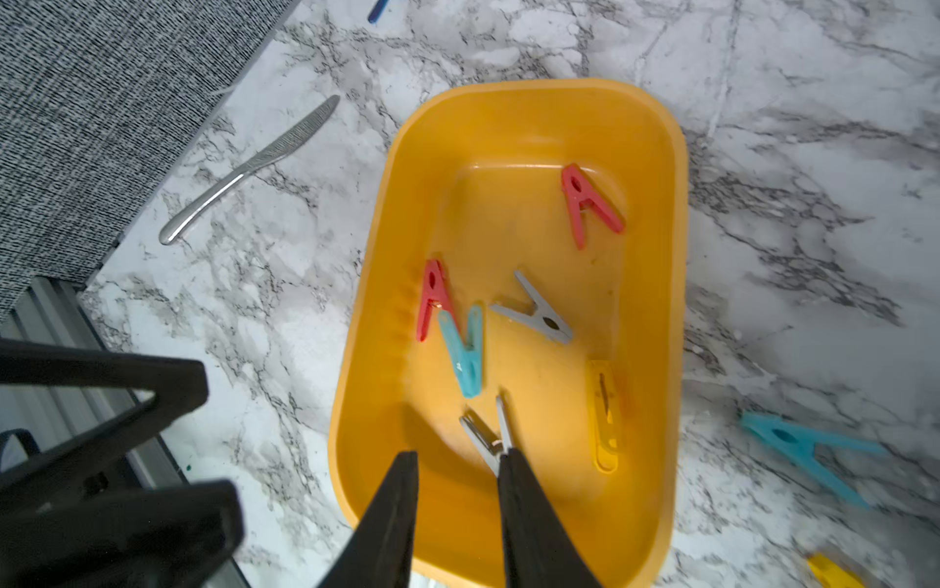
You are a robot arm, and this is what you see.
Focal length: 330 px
Suppose a grasp at the current spot misses the grey clothespin at 543,319. Seen from the camera, which side of the grey clothespin at 543,319 did the empty grasp land on, right or left? left
Which direction, left or right, would the grey clothespin at 543,319 travel in this view if relocated to the gripper's other side? left
